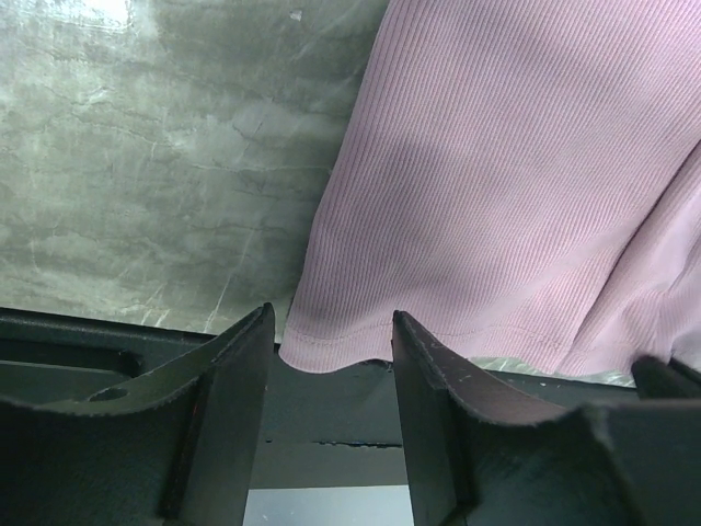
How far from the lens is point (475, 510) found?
0.062 meters

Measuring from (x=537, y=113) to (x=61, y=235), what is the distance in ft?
0.485

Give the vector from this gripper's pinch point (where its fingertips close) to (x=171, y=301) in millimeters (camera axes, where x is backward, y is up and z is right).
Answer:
(-5, 5, -58)

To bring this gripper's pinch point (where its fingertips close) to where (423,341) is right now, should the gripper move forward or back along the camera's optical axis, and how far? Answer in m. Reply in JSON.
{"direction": "back", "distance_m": 0.039}

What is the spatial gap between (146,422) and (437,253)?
0.114 m

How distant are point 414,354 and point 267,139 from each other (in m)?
0.072

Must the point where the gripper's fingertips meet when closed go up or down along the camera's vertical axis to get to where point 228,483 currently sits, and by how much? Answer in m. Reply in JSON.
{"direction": "down", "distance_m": 0.033}

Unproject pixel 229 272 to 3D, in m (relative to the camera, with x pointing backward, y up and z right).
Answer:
(-0.151, -0.002, -0.042)

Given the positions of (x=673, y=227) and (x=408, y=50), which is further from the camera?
(x=673, y=227)

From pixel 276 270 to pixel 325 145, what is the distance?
0.050 m

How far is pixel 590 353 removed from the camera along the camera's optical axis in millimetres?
193

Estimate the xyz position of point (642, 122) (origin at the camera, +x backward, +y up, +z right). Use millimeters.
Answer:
(-136, 46, 95)

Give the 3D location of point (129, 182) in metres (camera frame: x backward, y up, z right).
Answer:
(-0.122, 0.024, -0.063)

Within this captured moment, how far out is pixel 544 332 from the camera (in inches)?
7.39

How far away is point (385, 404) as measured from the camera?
223 mm

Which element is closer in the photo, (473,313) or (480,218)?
(480,218)

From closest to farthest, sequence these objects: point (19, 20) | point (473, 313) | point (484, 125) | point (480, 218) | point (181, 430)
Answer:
point (181, 430), point (19, 20), point (484, 125), point (480, 218), point (473, 313)

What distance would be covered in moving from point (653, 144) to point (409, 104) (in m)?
0.090

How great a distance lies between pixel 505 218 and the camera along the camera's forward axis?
5.91 inches

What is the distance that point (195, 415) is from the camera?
0.256 ft

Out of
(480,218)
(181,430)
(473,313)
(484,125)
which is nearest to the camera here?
(181,430)

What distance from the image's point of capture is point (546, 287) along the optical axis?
175 mm

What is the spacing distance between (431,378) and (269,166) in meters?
0.077

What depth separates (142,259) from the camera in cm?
14.0

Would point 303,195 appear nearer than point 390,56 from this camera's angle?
No

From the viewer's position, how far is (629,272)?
17.0 cm

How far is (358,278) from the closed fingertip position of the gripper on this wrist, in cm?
1.6
